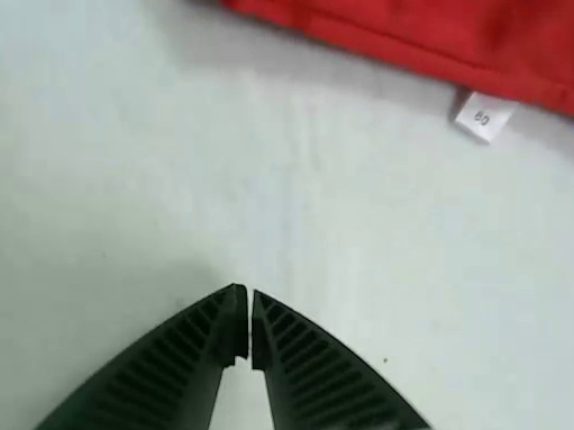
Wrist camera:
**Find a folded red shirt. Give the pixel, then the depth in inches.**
(411, 17), 5 inches

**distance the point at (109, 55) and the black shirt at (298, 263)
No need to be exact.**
There isn't a black shirt in this view.

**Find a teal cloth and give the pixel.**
I can't answer that: there isn't a teal cloth in the photo.

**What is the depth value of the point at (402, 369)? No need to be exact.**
Around 6 inches.

